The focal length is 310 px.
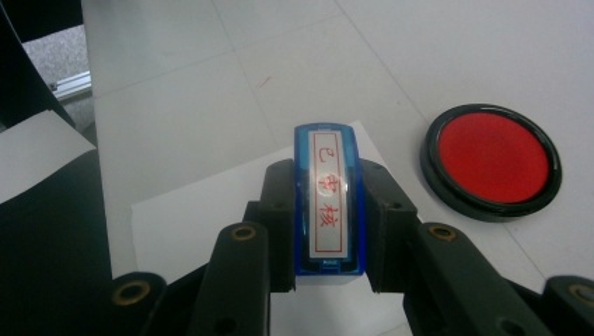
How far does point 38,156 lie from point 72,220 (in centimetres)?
8.1

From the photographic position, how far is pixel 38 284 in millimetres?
163

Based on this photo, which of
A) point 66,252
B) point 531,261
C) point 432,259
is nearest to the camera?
point 432,259

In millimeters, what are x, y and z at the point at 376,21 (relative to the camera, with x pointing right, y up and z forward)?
(61, 112, 232)

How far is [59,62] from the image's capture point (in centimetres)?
119.2

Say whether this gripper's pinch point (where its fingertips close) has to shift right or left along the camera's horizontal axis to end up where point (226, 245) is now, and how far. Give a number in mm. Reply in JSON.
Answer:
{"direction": "left", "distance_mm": 24}

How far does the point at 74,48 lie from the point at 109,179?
1380 mm

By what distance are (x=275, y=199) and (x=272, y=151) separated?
0.362 ft

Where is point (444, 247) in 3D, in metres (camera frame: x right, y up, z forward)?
(0.031, -0.017, 0.064)

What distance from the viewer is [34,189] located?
0.682 ft

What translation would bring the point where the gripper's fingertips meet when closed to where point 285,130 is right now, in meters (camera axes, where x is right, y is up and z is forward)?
(-0.016, 0.030, 0.080)

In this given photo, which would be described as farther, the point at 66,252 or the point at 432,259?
the point at 66,252

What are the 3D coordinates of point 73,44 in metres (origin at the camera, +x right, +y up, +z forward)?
(-0.906, 0.502, 1.227)

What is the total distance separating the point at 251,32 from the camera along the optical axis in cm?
23.4

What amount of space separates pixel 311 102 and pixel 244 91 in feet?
0.155

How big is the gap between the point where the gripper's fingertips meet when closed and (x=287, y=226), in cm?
4.2

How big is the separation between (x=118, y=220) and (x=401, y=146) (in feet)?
0.560

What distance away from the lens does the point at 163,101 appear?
0.210m

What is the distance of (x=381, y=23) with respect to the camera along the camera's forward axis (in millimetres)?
231

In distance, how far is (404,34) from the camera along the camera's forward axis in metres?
0.224

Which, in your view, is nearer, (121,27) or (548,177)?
(548,177)

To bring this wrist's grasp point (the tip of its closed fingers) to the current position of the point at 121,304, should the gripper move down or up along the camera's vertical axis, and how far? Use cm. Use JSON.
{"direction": "down", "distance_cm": 1.7}

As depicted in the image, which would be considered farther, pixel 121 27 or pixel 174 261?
pixel 121 27

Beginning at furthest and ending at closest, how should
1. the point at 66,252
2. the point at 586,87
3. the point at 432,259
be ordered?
the point at 586,87
the point at 66,252
the point at 432,259

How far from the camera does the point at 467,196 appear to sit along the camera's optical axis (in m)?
0.153

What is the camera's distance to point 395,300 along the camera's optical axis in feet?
0.478
